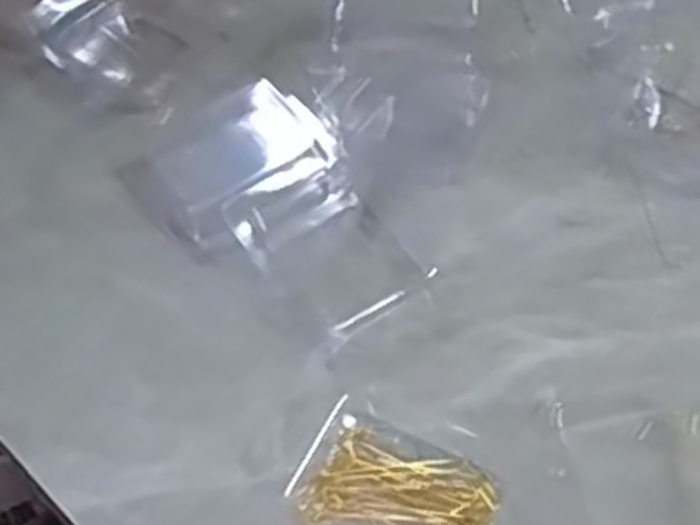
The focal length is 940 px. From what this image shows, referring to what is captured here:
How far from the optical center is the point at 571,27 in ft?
1.64

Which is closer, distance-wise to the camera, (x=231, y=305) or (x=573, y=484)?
(x=573, y=484)

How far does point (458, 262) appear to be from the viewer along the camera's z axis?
0.43 metres

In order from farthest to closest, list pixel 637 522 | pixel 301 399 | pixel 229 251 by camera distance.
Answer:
pixel 229 251 > pixel 301 399 > pixel 637 522

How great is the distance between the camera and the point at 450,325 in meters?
0.41

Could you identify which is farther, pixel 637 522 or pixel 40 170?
pixel 40 170

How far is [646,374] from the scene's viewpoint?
1.285ft

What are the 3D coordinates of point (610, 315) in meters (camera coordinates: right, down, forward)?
(0.116, 0.024, 0.408)

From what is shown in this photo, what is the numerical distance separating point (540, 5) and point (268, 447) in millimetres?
286

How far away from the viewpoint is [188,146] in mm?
470

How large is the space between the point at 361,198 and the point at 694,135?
0.17 m

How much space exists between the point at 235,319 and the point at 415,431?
0.10 m

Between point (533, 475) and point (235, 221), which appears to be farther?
point (235, 221)

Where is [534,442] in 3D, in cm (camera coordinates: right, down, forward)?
(7.6, 7.4, 38.1)

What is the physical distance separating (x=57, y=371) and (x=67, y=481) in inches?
2.06

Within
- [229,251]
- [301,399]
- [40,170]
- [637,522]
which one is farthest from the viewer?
[40,170]

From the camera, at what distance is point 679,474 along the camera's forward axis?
368mm

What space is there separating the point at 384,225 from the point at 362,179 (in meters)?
0.03

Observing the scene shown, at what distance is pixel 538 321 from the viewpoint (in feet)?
1.34

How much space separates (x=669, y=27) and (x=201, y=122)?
25.7 centimetres

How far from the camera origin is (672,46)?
1.605 feet

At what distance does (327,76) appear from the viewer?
460 mm

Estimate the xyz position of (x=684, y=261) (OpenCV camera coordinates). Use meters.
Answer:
(0.154, 0.000, 0.418)
